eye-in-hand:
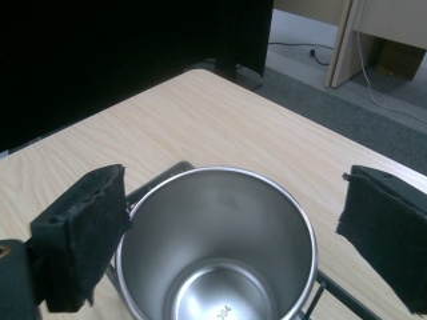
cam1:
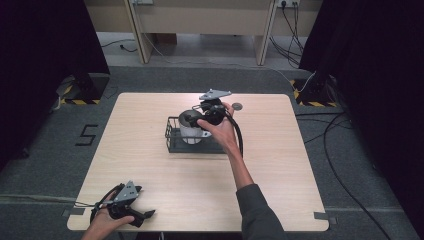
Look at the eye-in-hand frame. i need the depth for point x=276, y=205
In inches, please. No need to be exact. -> 6 inches.
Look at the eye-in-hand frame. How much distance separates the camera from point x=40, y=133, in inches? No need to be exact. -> 39 inches.
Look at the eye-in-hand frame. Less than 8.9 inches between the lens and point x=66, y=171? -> Nope.
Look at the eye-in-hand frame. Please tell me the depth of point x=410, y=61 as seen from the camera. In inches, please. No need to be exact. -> 62 inches.
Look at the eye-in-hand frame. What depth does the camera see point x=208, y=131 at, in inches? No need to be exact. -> 16 inches.
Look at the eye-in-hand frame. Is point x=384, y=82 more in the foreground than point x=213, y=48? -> Nope.
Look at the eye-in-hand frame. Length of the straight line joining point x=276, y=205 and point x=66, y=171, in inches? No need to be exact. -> 12 inches.
